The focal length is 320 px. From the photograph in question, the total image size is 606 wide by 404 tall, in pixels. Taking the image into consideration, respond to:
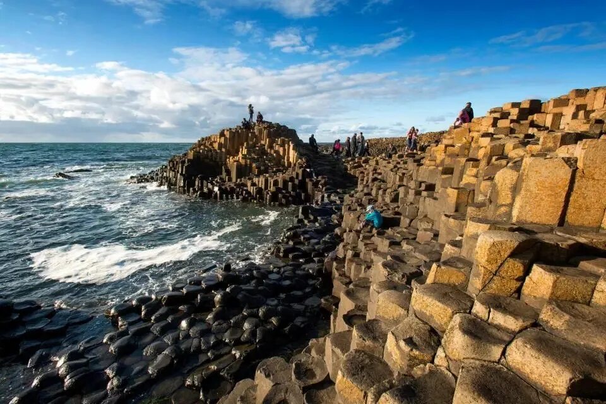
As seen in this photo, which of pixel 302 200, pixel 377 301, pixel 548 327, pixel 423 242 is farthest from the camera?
pixel 302 200

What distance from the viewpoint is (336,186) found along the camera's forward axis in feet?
77.2

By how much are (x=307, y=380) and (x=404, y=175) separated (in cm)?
1036

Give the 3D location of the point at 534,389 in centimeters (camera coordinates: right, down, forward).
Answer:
(181, 147, 252)

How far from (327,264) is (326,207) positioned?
336 inches

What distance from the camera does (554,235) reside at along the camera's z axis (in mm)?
3740

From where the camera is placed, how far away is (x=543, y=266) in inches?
126

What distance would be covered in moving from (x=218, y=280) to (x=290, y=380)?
490 cm

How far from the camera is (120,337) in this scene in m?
6.89

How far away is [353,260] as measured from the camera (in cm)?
838

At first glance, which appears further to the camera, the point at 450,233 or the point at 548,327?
the point at 450,233

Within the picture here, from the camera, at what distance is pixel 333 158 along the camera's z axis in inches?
1277

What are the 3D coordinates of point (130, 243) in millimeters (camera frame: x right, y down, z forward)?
(-7365, 1791, 13742)

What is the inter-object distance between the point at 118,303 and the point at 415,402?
7.94 m

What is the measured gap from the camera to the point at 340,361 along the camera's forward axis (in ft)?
13.7

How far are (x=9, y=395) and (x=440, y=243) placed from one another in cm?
821

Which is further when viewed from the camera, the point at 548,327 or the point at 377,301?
the point at 377,301

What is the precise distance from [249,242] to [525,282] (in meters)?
11.5

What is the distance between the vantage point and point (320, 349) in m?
5.00

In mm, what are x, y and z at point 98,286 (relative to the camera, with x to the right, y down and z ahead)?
(-6096, 2535, 9617)

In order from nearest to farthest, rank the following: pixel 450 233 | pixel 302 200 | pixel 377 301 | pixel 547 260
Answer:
pixel 547 260 → pixel 377 301 → pixel 450 233 → pixel 302 200

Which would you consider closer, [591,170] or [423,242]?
[591,170]

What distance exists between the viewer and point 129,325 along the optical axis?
7355 millimetres
